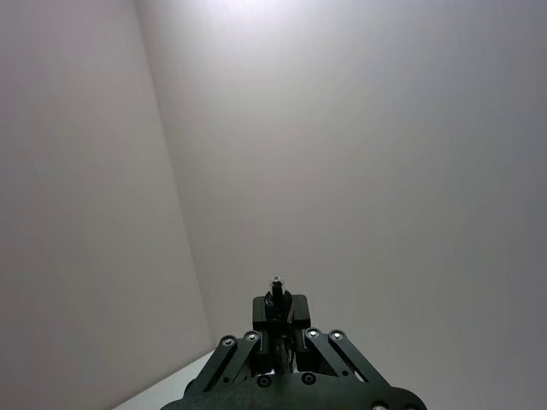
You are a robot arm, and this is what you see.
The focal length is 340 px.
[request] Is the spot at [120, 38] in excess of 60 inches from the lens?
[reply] nope
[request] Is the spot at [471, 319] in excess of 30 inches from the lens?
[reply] nope
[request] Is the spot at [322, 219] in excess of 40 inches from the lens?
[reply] nope
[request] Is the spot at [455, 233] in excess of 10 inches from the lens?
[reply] yep
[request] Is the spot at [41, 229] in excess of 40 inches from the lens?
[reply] nope
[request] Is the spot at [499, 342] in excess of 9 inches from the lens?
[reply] yep
